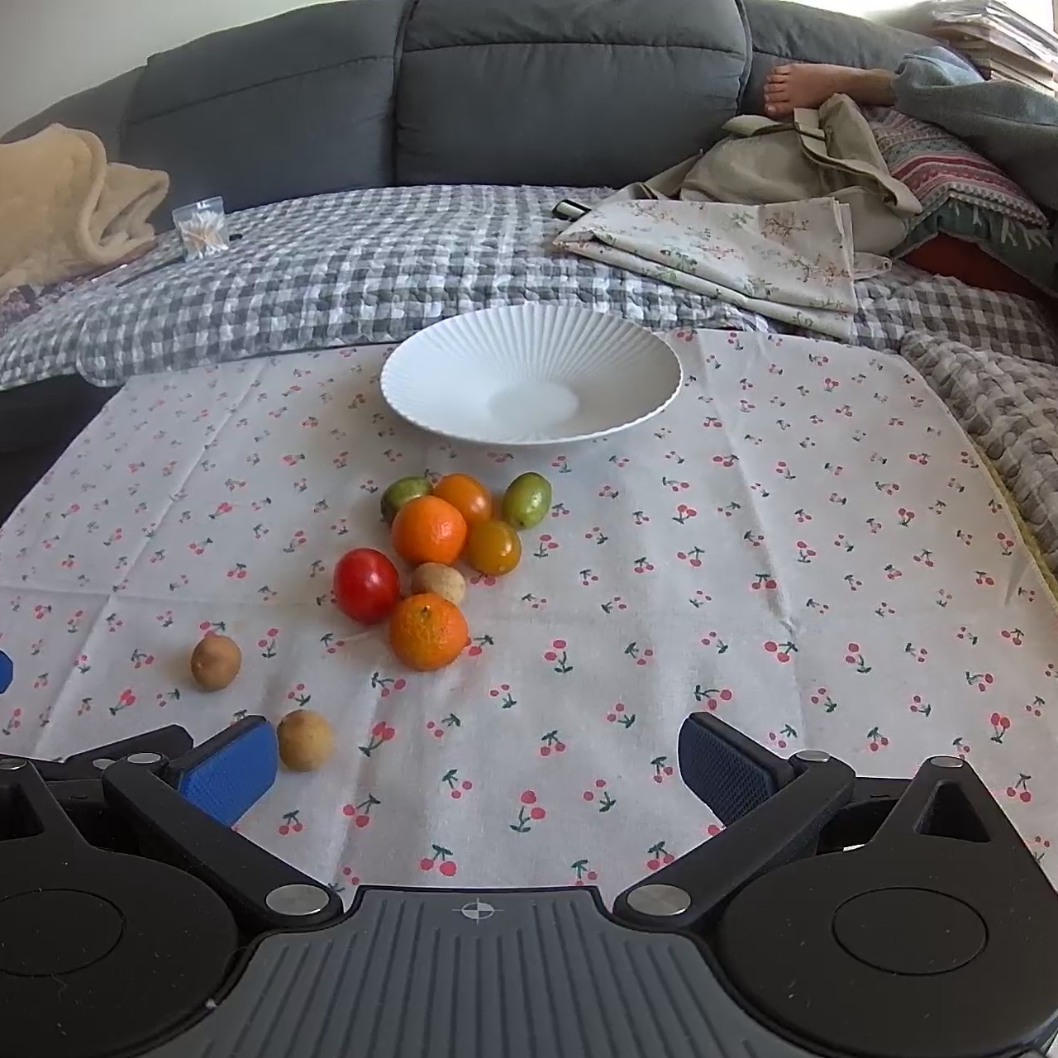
Is the red tomato at (x=365, y=585) or is the empty white ribbed plate at (x=645, y=406) the farther one from the camera? Reply in plain English.
Answer:
The empty white ribbed plate sits farther back.
Grasp planning: width of the red tomato at (x=365, y=585)? Measure in cm. Reply in plain English.
Answer:
Around 3.5 cm, I'd say.
Distance between the empty white ribbed plate at (x=645, y=406) and the checked quilt at (x=331, y=257) please
Measure in cm. Reply in plain English.
Answer:
The distance is about 39.6 cm.
